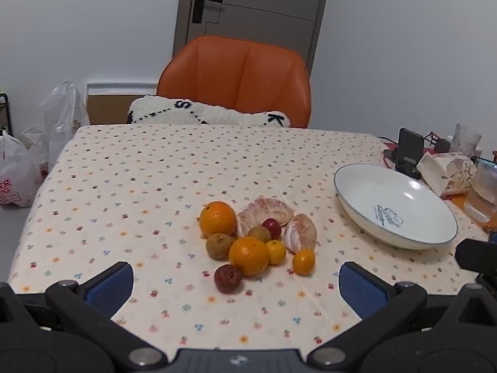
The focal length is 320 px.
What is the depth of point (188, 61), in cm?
93.1
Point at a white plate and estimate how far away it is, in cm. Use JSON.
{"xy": [401, 211], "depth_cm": 45.8}
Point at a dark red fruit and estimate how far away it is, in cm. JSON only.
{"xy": [227, 276], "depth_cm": 28.2}
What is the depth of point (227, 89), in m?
0.977
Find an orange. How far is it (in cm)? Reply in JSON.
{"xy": [248, 253], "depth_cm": 29.8}
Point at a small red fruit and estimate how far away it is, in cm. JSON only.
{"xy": [272, 225], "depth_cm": 35.7}
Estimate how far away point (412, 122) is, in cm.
118.7
